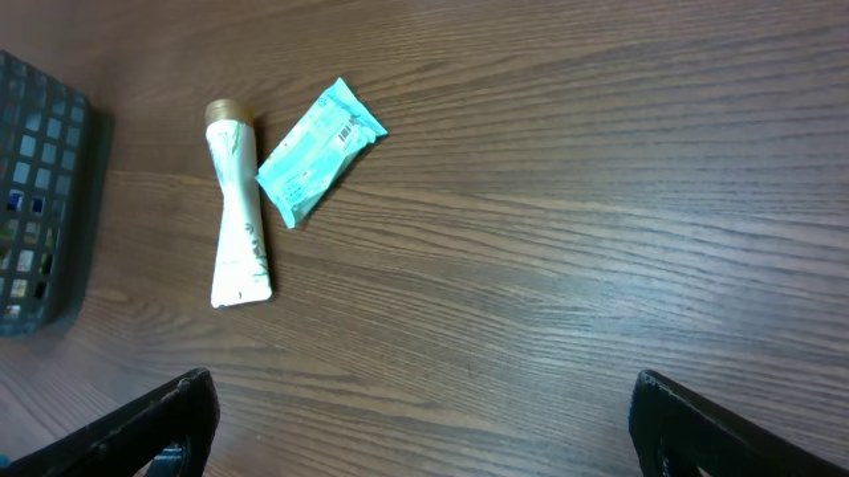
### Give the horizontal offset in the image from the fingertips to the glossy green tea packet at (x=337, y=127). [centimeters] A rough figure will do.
8 cm left

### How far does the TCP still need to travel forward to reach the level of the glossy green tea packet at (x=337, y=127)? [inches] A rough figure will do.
13 in

